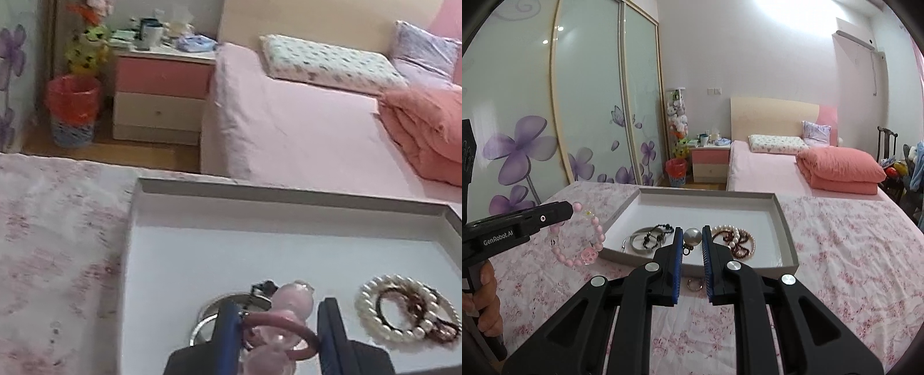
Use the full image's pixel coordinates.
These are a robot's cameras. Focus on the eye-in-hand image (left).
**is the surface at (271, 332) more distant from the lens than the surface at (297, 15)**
Nope

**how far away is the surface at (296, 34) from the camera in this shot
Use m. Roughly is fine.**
2.1 m

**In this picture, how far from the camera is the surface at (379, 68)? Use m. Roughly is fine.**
1.9 m

